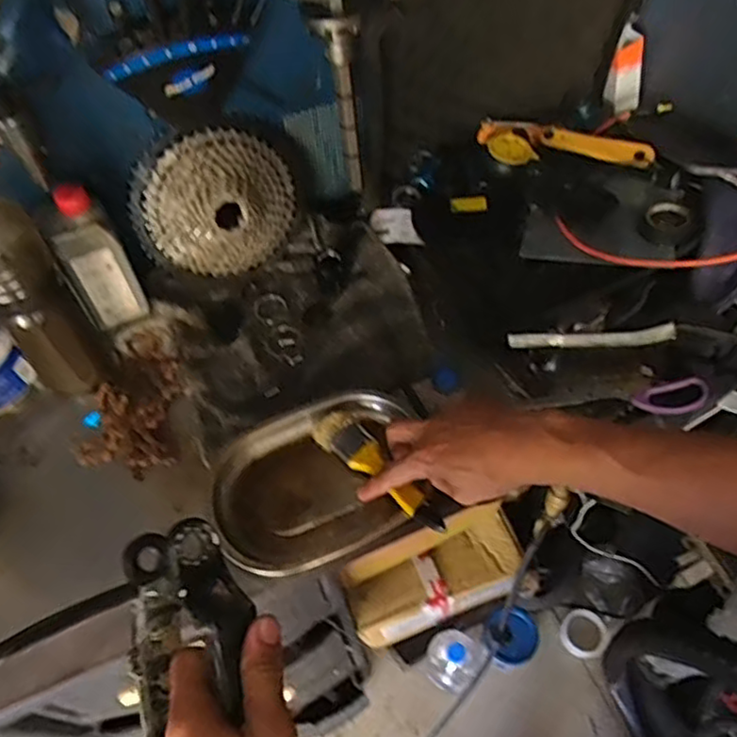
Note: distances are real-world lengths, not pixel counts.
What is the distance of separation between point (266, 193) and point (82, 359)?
267 mm

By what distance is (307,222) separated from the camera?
804mm

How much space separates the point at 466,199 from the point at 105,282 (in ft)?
1.35

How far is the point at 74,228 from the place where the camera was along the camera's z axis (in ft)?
2.08

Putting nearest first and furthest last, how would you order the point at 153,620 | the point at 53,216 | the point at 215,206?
the point at 153,620, the point at 53,216, the point at 215,206

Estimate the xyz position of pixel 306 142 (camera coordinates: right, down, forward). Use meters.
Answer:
(-0.071, -0.261, 0.752)

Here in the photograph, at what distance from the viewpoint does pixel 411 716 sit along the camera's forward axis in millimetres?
1287

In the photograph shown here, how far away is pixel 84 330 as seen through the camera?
66.4 cm

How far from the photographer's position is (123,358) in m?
0.73

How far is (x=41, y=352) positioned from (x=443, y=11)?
0.51m

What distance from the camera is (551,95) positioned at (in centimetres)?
81.3

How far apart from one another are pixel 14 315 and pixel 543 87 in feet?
2.13

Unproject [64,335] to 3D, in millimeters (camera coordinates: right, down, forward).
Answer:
(-296, -33, 633)

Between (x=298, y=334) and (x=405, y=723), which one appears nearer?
(x=298, y=334)

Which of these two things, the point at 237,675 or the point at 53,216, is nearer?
the point at 237,675

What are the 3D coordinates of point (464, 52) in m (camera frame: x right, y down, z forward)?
(0.104, -0.343, 0.705)

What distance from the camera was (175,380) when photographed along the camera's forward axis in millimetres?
713

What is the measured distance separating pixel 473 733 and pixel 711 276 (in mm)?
1022

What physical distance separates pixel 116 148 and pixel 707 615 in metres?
1.07

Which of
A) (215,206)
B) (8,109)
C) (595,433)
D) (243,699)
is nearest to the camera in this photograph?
(243,699)

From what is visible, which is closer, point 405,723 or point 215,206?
point 215,206

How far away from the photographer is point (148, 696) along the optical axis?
422 mm

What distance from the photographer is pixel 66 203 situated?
0.63 meters
